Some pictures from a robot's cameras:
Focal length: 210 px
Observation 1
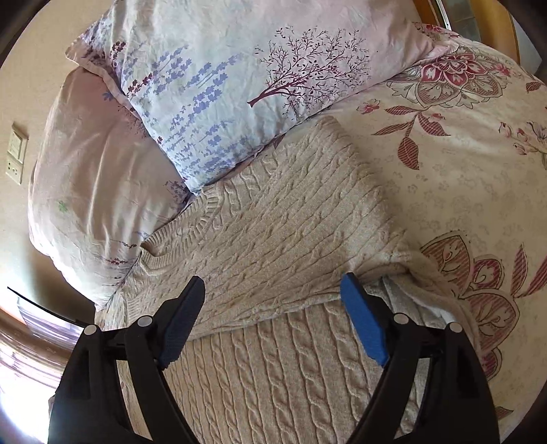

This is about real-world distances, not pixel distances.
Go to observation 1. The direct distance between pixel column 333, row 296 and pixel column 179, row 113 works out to 239mm.
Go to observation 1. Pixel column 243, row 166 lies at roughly 264mm from the camera.
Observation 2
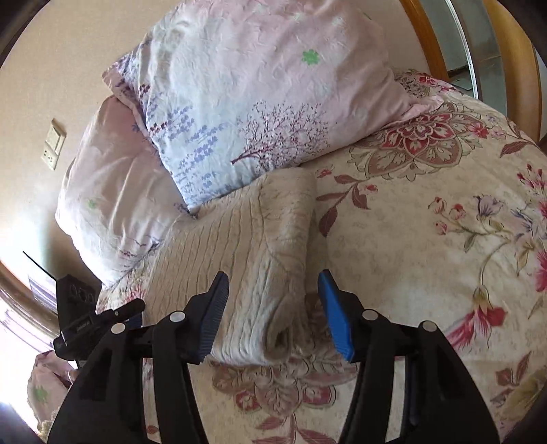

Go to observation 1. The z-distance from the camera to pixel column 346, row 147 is 150mm.
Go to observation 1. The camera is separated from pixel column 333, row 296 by 116mm.
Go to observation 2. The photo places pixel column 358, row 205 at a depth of 197mm.
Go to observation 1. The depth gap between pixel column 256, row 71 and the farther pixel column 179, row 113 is 34mm.
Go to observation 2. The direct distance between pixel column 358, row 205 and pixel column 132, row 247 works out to 473mm.
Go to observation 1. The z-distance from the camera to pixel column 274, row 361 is 121mm.
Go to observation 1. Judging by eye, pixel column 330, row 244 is 132mm from the camera.
